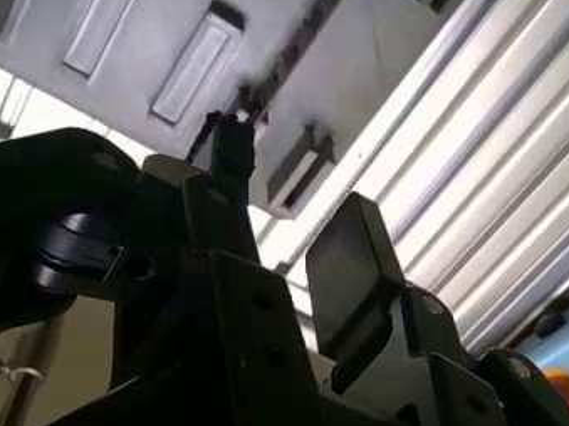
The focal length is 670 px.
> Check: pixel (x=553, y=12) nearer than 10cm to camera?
No
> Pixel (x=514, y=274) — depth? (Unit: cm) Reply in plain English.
Pixel (x=514, y=274) is at a depth of 36.7cm.
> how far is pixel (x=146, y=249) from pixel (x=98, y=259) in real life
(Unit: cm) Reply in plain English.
Pixel (x=98, y=259) and pixel (x=146, y=249) are 0.8cm apart.
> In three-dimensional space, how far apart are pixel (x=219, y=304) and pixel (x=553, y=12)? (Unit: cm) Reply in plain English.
A string stretched from pixel (x=219, y=304) to pixel (x=553, y=12) would measure 26.5cm.
